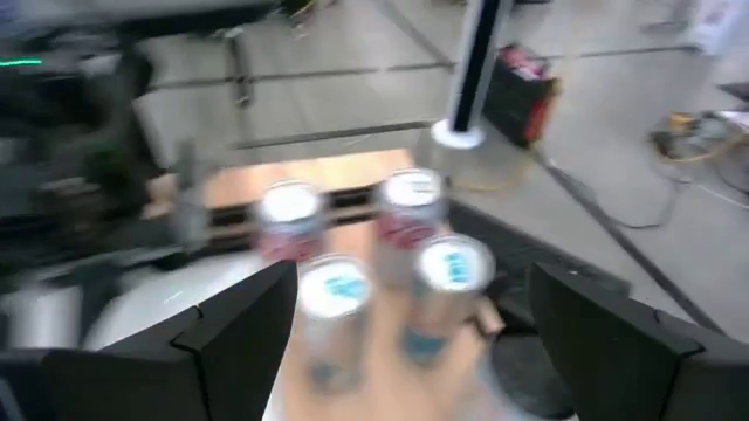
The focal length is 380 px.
Is the Red Bull can @ (289, 209) on the gripper's line, within 5 cm? Write 1 for yes and 0 for no.
Answer:
0
What's the approach-axis offset to the silver can @ (334, 282) from the fingertips, in cm? Roughly is fine. Reply in plain English.
Answer:
Roughly 13 cm.
how do i move the hand so it points straight at the silver can @ (334, 282), left/right and up/down
Report lengths in cm. Roughly is fine. Reply in plain English.
Answer:
4 cm left and 8 cm down to line up with the silver can @ (334, 282).
Would moving the gripper 14 cm in its pointing direction leave it still before the Red Bull can @ (289, 209)? Write 1 for yes and 0 for no.
Answer:
1
